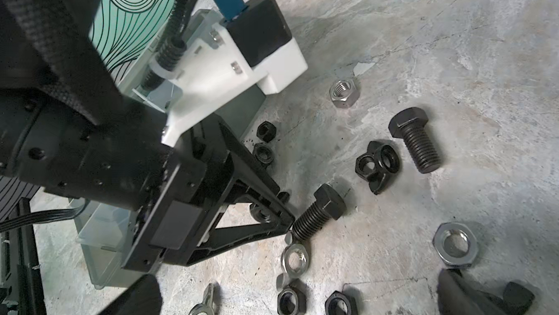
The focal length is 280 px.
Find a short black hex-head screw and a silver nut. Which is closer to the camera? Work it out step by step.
Short black hex-head screw: at (407, 123), depth ≈ 19.3 cm
Silver nut: at (454, 241), depth ≈ 16.0 cm
Compare the depths: 16.0 < 19.3
Answer: silver nut
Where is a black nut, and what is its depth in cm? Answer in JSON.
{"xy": [341, 305], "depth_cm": 17.8}
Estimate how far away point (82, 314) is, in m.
0.308
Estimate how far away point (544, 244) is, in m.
0.145
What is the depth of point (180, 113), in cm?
15.1
